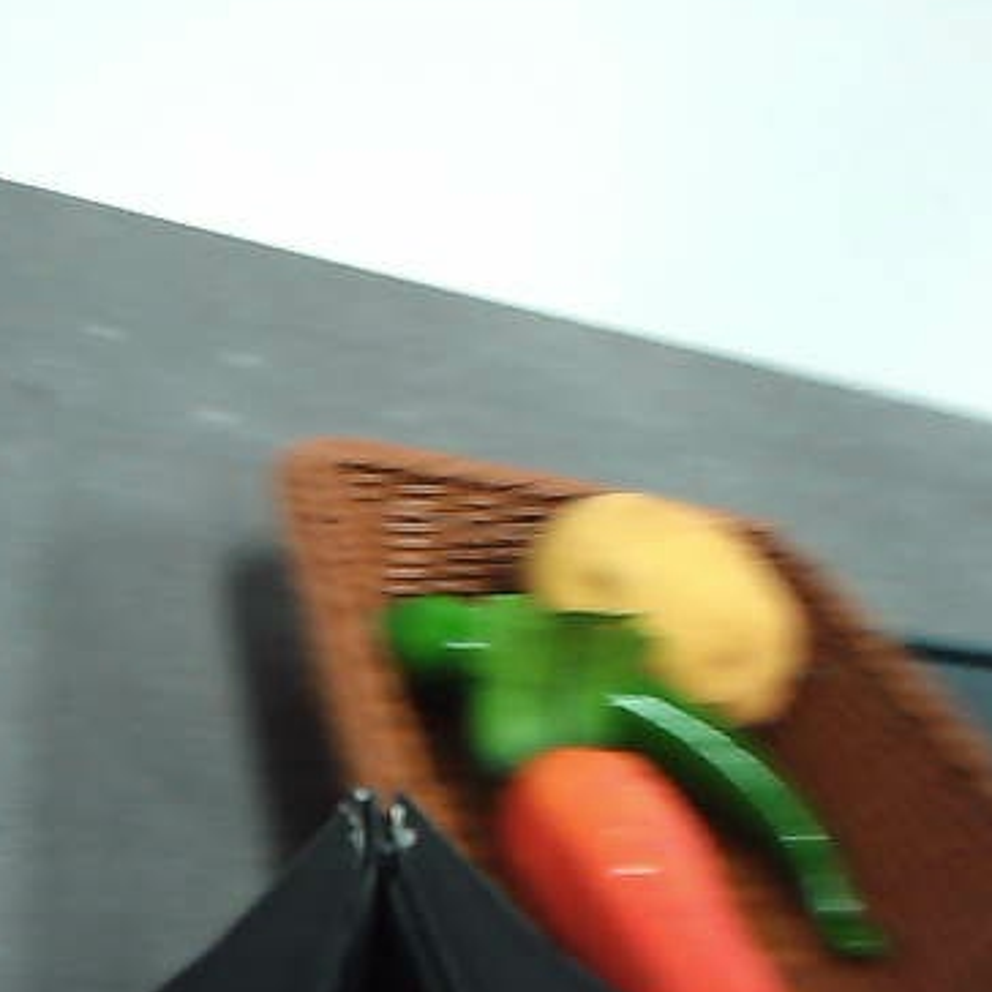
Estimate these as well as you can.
<question>How far are the tips of the gripper jaws from the slim green pepper seen at column 748, row 805? A rough figure will do.</question>
<answer>239 mm</answer>
<question>Find how much the carrot seen at column 647, row 887 is above or below the end effector axis, per the wrist camera. A rough figure will do.</question>
<answer>Down by 88 mm</answer>
<question>How far forward is the carrot seen at column 647, row 887, measured from the fingertips along where the gripper points? A rough figure will do.</question>
<answer>121 mm</answer>
<question>How far must the fingertips go to be at the brown wicker basket seen at column 974, row 835? A rough figure will do.</question>
<answer>248 mm</answer>
<question>Is the carrot seen at column 647, row 887 positioned to the left or right of the gripper in this frame?</question>
<answer>Right</answer>
